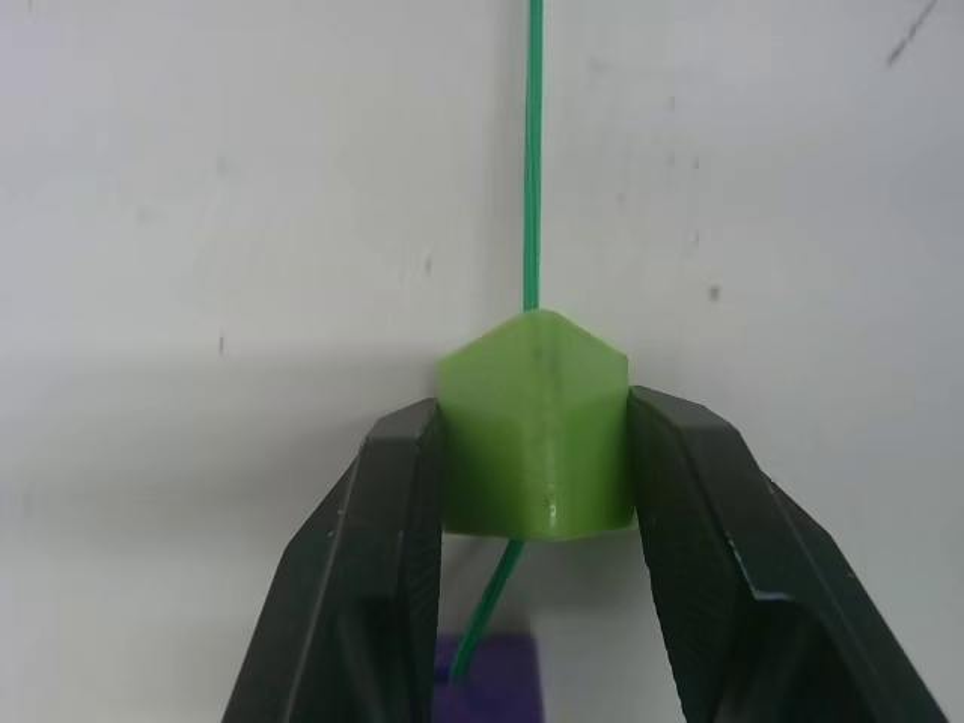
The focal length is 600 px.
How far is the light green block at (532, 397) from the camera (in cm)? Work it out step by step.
Real size ≈ 3.3 cm
Edge pixels: (529, 310), (538, 539)
Size in the image = sqrt((538 - 529)^2 + (539 - 310)^2) = 229 px
Depth = focal length * real size / size in the image = 600 * 3.3 / 229 = 8.6 cm
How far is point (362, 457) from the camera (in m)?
0.073
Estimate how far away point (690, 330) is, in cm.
10.6
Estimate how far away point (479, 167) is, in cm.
10.7
